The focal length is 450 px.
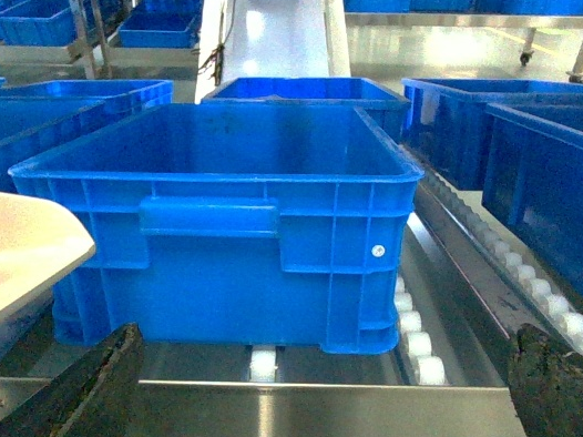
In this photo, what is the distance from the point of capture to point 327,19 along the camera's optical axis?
1.34m

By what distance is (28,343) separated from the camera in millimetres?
397

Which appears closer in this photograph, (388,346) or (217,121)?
(388,346)

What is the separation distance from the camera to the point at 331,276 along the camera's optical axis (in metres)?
0.35

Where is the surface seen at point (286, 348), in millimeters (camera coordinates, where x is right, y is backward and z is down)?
(-5, -414, 123)

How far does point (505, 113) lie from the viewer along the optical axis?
663 mm

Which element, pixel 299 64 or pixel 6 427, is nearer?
pixel 6 427

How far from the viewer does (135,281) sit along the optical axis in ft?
1.19

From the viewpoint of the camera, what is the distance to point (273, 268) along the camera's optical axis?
0.36m

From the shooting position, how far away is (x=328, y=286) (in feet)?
1.19

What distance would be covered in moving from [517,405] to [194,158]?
0.70 meters

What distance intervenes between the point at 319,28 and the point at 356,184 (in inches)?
43.42

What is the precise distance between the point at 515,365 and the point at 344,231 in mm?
247

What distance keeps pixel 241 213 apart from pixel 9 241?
0.15 m

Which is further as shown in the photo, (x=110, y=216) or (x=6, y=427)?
(x=110, y=216)

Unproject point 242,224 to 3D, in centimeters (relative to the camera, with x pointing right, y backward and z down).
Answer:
(-3.6, -32.4, 0.5)

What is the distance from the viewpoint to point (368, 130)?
0.54 m
